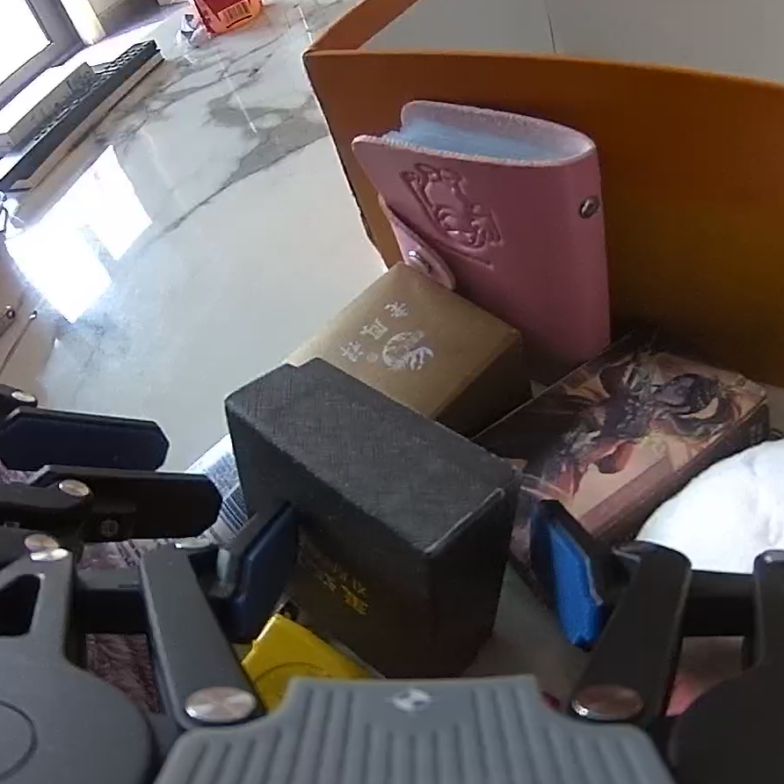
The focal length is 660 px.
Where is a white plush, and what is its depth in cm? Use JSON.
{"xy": [770, 504], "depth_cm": 12.7}
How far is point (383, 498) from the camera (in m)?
0.123
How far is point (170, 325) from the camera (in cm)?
31.1
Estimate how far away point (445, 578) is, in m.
0.119
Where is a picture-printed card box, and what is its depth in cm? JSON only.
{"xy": [638, 433], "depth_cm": 17.8}
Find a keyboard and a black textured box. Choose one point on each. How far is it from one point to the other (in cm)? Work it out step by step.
Keyboard: at (76, 108), depth ≈ 50.5 cm
Black textured box: at (374, 504), depth ≈ 12.2 cm
Offset in the image plane ≈ 39.0 cm
Depth offset = 50.5 − 12.2 = 38.3 cm
Total distance = √(offset in the image plane² + depth offset²) = √(39.0² + 38.3²) = 54.7 cm
